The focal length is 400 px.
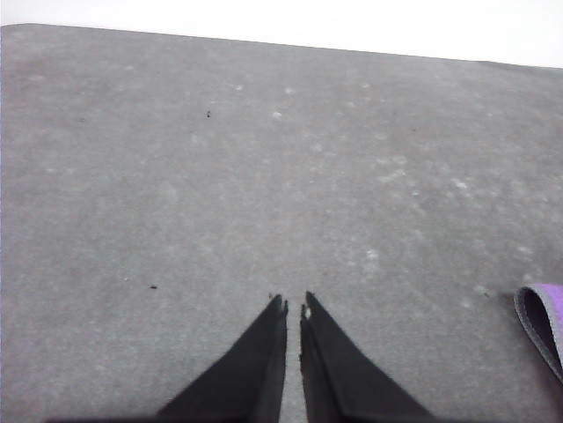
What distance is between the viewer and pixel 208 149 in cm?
39.5

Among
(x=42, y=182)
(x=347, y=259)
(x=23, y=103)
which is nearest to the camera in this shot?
(x=347, y=259)

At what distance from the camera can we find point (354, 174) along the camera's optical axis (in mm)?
388

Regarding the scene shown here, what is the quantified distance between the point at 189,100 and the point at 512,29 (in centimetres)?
58.2

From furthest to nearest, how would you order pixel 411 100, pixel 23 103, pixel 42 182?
pixel 411 100 > pixel 23 103 > pixel 42 182

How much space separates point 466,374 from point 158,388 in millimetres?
169

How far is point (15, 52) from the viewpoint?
54.9 centimetres

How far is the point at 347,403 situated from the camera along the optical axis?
0.072m

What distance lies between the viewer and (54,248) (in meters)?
0.273

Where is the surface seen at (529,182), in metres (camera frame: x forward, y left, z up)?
(0.406, -0.239, 0.028)

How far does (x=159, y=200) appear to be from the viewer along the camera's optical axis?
0.325 m

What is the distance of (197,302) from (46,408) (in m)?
0.091

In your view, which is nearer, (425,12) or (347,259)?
(347,259)

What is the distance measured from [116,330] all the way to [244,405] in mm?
185

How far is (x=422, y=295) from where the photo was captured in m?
0.272

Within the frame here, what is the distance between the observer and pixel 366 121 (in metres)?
0.485

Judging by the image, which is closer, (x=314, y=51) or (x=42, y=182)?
(x=42, y=182)

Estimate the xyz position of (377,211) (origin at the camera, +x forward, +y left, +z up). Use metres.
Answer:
(0.342, -0.073, -0.001)

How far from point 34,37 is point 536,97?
76.4 centimetres

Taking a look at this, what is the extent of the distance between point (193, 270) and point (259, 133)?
0.209m

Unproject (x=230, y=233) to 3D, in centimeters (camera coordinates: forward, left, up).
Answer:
(30.1, 4.7, -1.7)

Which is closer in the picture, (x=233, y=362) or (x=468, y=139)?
(x=233, y=362)

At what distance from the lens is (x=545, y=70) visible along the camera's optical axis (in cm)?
73.4
